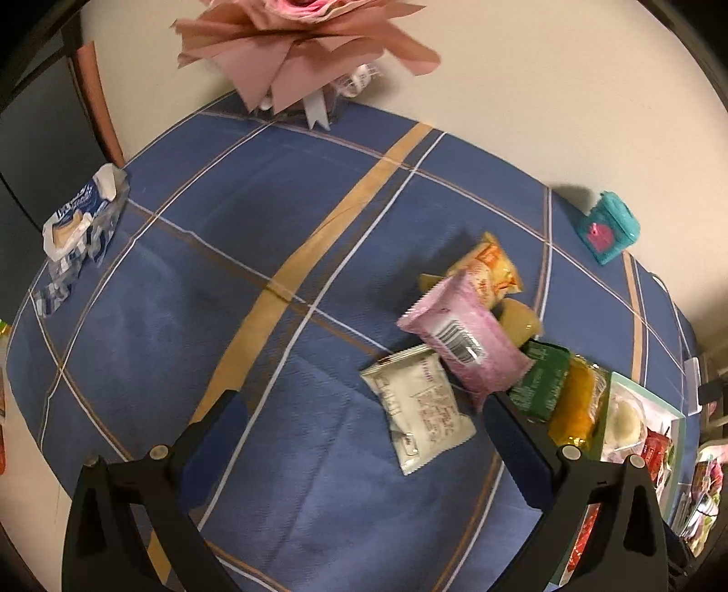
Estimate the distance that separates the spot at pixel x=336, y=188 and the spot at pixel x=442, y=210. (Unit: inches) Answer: Just about 4.8in.
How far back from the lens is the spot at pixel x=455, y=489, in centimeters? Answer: Its depth is about 17.7cm.
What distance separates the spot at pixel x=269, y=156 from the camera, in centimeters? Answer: 30.4cm.
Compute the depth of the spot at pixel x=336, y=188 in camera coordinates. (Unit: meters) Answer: That's 0.288m.
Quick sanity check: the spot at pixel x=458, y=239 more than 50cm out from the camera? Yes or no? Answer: no
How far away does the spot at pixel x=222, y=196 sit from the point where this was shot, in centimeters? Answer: Its depth is about 26.9cm.
